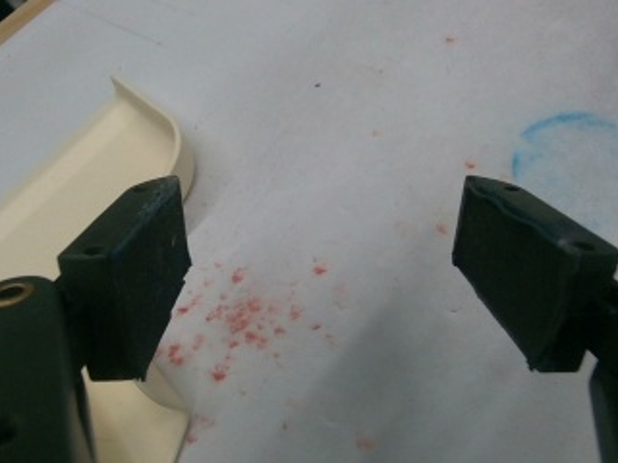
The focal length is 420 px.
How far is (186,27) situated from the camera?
0.259 metres

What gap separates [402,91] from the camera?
7.30 inches

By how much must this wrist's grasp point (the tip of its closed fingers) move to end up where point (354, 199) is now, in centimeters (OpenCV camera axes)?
(1.5, -0.8, 5.7)

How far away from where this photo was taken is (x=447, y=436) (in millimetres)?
119

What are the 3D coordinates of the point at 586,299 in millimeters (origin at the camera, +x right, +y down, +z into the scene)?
(49, 12, 75)

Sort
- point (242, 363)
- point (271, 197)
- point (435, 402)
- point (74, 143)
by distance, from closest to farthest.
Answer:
point (435, 402) < point (242, 363) < point (271, 197) < point (74, 143)

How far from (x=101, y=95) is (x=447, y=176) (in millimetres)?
208

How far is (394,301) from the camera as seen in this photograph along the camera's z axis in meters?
0.141

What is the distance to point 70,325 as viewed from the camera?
7.3 cm

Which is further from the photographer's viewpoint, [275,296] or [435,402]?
[275,296]

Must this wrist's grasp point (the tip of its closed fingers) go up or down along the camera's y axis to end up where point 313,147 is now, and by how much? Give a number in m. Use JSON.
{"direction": "up", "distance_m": 0.032}

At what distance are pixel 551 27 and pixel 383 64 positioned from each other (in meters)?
0.072

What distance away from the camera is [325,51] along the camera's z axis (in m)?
0.213

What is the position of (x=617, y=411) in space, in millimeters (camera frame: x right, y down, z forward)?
(47, 28, 65)

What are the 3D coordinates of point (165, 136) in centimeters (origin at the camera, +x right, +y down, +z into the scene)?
(-7.0, -4.7, 20.3)

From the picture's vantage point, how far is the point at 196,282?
165mm

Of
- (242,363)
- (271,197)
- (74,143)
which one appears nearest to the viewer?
(242,363)

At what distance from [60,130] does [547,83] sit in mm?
252

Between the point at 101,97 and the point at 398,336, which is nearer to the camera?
the point at 398,336

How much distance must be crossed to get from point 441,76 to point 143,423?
0.593 ft

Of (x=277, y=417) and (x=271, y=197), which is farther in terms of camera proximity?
(x=271, y=197)

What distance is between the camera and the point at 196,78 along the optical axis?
231 mm

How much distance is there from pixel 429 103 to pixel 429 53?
3.1 cm

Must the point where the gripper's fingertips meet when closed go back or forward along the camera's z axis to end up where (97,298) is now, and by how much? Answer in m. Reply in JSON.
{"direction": "back", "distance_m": 0.032}

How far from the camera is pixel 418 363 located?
130 millimetres

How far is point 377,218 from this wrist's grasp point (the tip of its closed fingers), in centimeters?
5.6
